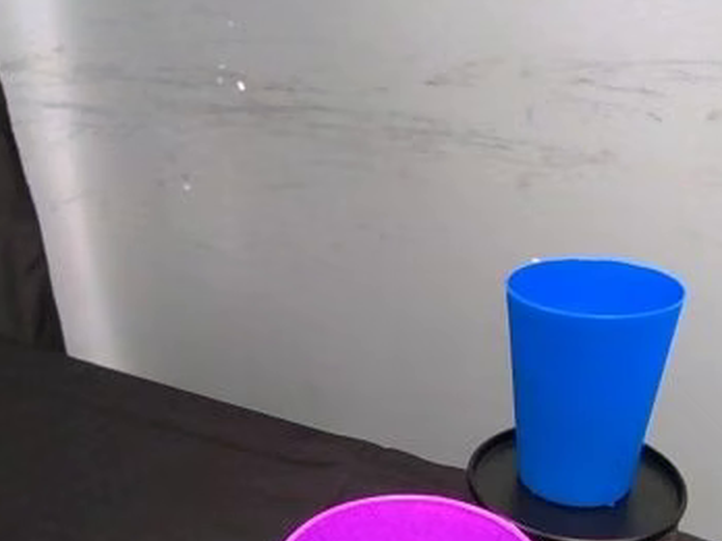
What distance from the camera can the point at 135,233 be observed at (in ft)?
3.291

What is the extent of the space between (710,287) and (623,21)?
0.227 m

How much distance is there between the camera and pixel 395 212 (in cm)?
81.5

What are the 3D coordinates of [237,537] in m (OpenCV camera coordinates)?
(-0.068, 0.147, 0.436)

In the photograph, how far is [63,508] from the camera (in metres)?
0.463

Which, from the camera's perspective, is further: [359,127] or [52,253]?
[52,253]

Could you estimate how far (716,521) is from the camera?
746 millimetres

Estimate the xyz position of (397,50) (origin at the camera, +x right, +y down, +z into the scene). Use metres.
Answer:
(0.032, -0.198, 0.764)

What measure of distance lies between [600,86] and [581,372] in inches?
18.22

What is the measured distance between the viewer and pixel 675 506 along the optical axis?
0.301 metres

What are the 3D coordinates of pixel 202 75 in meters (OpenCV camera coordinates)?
(-0.167, -0.203, 0.879)

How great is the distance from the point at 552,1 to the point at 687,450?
1.352 ft

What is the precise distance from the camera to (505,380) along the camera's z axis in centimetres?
81.1

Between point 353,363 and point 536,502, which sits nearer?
point 536,502

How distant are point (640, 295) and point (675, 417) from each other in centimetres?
47.1

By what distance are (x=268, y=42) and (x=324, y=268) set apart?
233 mm

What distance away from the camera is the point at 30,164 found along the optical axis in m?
1.047

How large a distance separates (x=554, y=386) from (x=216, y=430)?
0.316 metres

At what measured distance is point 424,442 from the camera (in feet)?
2.914

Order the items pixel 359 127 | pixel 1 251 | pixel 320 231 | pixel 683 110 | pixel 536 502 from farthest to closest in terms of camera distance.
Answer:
1. pixel 1 251
2. pixel 320 231
3. pixel 359 127
4. pixel 683 110
5. pixel 536 502

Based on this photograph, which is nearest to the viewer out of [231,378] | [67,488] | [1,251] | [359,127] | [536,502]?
[536,502]

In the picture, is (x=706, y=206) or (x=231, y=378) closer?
(x=706, y=206)

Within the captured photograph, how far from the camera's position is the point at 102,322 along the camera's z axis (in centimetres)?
108.7
